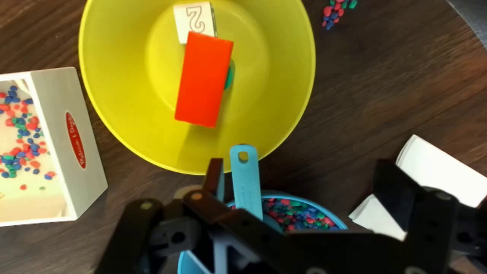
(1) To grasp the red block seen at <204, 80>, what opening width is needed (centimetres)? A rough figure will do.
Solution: Somewhere near 3 centimetres.
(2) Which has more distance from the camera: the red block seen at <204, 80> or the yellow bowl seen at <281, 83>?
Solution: My answer is the yellow bowl.
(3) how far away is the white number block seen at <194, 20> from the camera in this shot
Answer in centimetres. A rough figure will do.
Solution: Around 23 centimetres.
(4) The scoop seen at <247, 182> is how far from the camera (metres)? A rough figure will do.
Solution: 0.23 metres or so.
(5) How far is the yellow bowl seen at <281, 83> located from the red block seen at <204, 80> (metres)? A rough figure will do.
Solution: approx 0.09 metres
